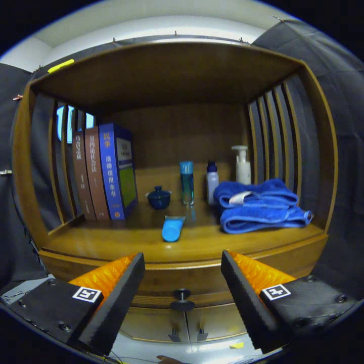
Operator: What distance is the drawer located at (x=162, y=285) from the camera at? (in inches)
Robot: 8.0 inches or so.
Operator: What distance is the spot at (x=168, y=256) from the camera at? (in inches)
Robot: 8.8 inches or so.
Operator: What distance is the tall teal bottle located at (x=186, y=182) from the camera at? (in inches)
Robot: 18.3 inches or so.
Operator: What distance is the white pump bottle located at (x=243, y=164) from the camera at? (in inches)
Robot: 17.5 inches or so.
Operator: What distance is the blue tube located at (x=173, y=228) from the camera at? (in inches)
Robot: 11.1 inches or so.
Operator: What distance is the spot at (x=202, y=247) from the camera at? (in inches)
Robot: 9.6 inches or so.
